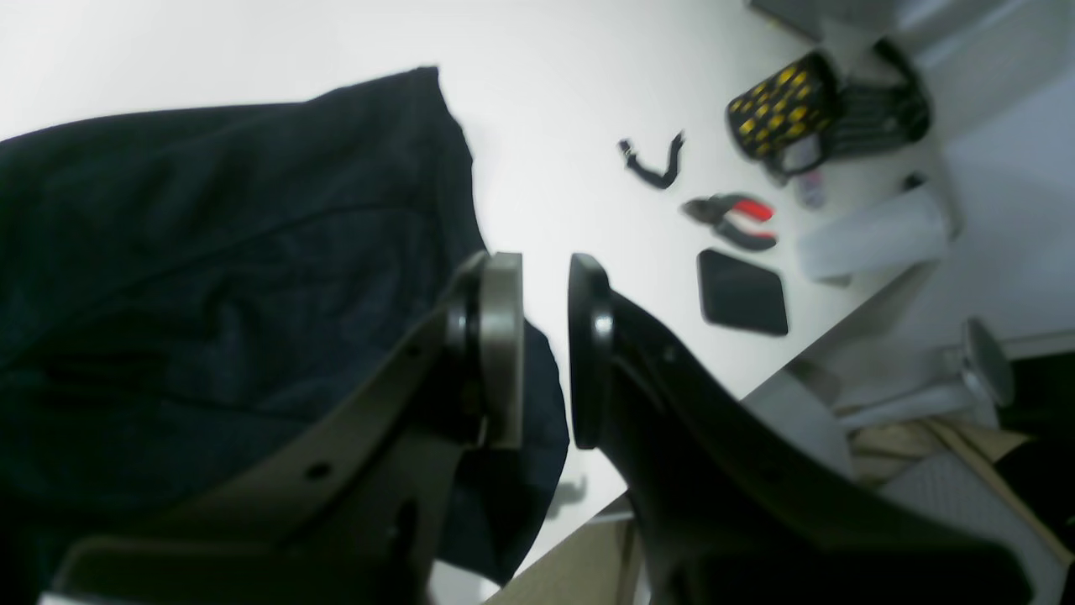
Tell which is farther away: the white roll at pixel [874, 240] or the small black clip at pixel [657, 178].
white roll

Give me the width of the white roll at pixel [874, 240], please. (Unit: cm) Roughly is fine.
7

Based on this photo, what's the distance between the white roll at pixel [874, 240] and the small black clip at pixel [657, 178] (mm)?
305

